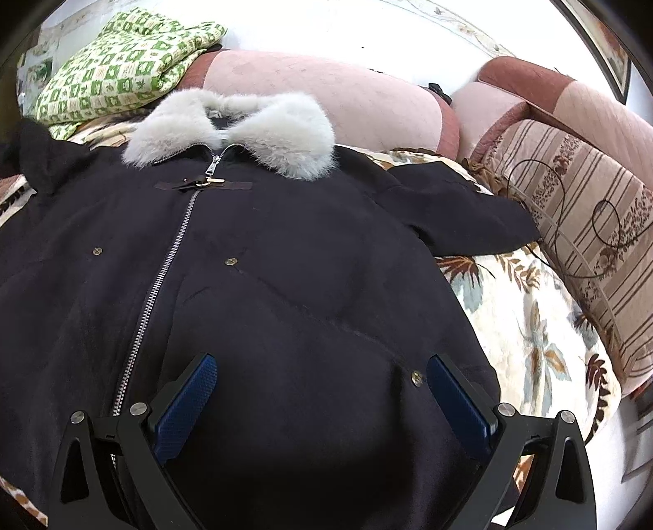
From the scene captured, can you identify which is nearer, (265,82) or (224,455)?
(224,455)

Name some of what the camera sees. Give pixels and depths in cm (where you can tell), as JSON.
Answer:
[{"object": "green-and-white checked folded blanket", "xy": [120, 66]}, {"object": "striped pillow", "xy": [587, 227]}, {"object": "pale fur collar", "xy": [240, 120]}, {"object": "large dark coat", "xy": [285, 265], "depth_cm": 18.7}, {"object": "leaf-patterned bedspread", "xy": [525, 326], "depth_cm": 24.3}]

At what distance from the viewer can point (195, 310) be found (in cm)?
13.3

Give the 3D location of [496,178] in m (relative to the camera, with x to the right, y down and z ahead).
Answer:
(0.475, -0.250, 0.566)

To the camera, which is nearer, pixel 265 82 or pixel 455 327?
pixel 455 327

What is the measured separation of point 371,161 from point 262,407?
0.341 meters

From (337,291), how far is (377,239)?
86 millimetres

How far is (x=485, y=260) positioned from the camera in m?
0.323

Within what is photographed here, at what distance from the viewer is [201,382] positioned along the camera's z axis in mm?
87

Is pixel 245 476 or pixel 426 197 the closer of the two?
pixel 245 476

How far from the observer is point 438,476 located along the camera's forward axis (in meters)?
0.086

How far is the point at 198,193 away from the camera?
0.262m

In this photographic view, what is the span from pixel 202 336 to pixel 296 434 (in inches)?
2.76

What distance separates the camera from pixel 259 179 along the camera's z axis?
1.001 feet

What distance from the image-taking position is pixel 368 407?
0.110m

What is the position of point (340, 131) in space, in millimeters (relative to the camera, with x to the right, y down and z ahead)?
(34, -324, 558)

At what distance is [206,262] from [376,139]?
1.840 feet

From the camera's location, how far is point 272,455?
85 millimetres
